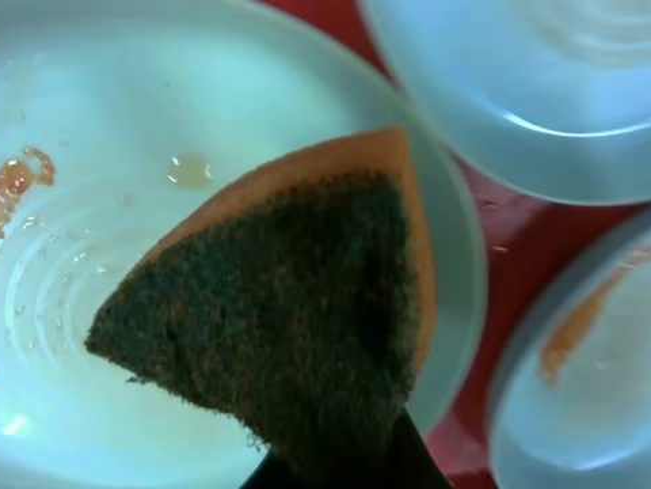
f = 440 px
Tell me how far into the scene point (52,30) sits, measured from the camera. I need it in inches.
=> 4.0 in
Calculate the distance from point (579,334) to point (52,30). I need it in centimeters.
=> 21.1 cm
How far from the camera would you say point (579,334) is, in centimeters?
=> 18.5 cm
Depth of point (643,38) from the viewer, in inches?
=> 5.0 in
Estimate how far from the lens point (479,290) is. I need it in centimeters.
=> 15.9 cm
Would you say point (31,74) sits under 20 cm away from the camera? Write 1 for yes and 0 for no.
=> 1
